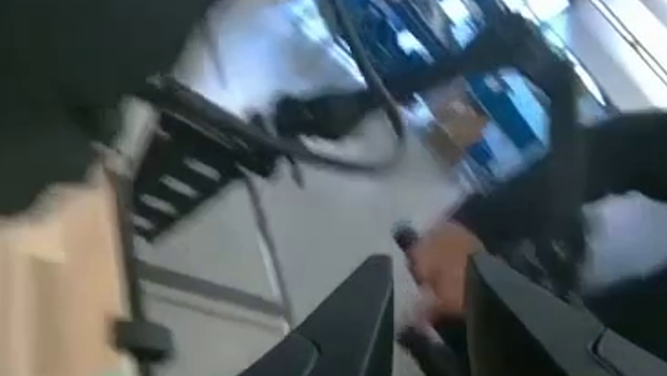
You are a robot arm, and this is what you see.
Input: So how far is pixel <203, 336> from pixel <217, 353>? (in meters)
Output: 0.07 meters.
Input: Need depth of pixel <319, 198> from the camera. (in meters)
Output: 3.36 meters.
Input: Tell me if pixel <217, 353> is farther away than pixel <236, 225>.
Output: No.
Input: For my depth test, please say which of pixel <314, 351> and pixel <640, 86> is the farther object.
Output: Pixel <640, 86>.
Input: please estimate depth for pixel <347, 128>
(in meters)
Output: 0.82 meters.
